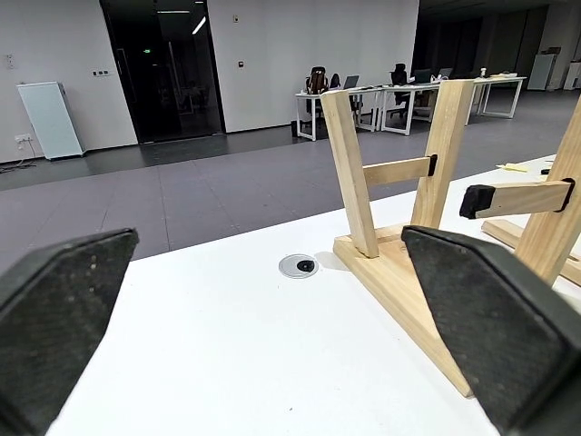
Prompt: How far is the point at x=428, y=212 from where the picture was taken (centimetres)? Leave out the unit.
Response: 39.1

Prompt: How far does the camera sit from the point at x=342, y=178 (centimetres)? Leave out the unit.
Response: 37.4

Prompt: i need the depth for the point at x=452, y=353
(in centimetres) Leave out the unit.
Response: 7.8

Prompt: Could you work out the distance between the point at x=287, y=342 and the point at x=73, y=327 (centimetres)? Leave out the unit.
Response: 26.3

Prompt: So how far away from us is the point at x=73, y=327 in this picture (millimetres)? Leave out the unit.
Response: 66

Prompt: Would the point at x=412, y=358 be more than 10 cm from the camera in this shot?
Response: yes

